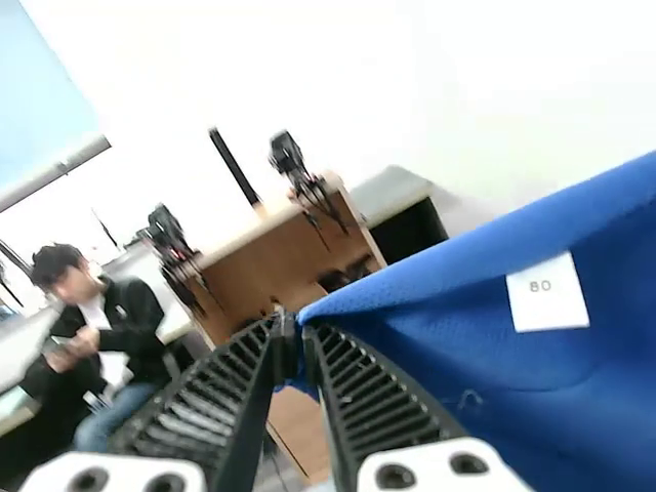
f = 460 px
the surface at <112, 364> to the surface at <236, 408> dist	2.182 m
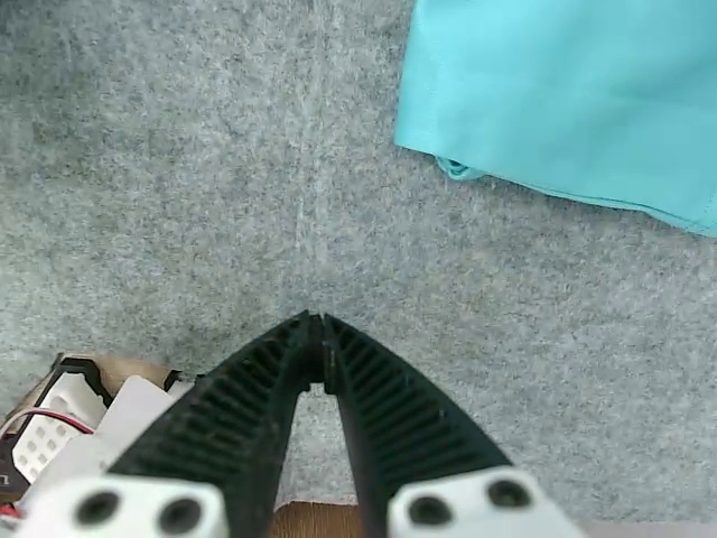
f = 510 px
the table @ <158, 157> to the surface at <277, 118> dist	0.055 m
